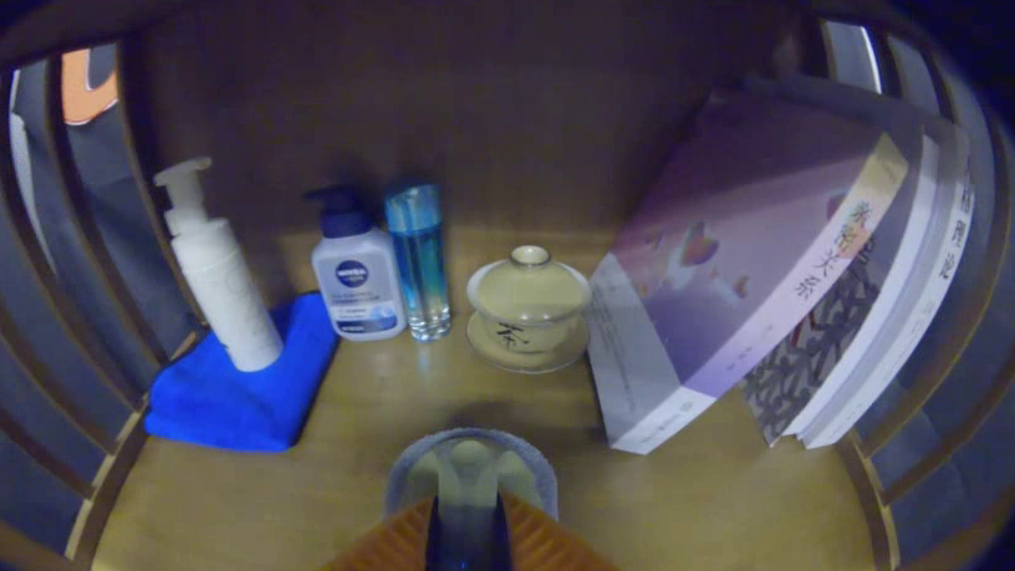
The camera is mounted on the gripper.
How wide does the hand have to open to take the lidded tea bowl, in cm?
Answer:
7.0
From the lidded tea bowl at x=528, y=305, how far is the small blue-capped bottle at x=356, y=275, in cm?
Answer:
11.5
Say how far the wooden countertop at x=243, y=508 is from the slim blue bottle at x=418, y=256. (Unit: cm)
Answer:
21.0
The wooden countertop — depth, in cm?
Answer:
18.8
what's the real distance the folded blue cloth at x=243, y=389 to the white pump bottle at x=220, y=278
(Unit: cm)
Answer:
8.7
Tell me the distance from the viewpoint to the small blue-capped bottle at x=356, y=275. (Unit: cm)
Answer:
25.7
